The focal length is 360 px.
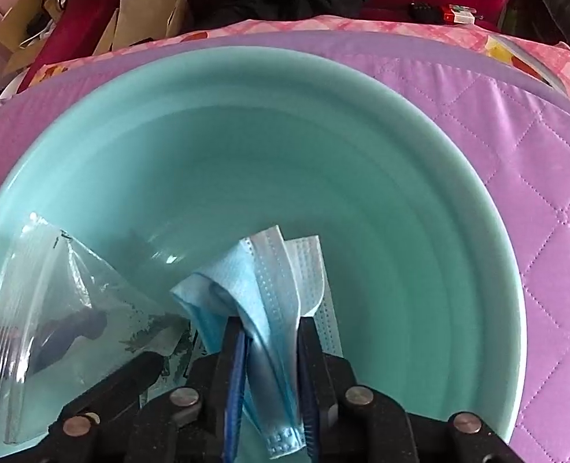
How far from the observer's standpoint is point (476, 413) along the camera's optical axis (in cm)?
9.7

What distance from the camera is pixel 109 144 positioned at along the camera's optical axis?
0.182 m

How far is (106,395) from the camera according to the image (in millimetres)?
78

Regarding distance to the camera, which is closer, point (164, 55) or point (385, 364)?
point (385, 364)

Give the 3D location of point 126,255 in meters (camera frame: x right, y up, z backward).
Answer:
(-0.103, -0.016, -0.216)

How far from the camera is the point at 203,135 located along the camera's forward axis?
18.9 centimetres

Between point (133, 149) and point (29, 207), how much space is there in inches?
2.82

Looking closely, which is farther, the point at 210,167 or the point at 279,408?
the point at 210,167

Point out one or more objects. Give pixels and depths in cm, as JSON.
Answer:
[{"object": "folded blue face masks", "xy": [270, 292], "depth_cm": 12.2}]

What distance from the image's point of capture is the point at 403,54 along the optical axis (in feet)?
0.843

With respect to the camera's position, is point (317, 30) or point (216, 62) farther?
point (317, 30)

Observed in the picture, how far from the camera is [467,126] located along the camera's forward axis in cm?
22.5

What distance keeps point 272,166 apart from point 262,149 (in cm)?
1.1

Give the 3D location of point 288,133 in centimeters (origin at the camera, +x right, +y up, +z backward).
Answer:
(0.2, 4.8, -17.2)

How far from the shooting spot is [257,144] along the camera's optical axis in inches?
7.30

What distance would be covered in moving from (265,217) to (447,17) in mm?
863

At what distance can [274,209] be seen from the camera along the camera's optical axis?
21.0 centimetres

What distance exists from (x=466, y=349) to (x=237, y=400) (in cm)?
8.4
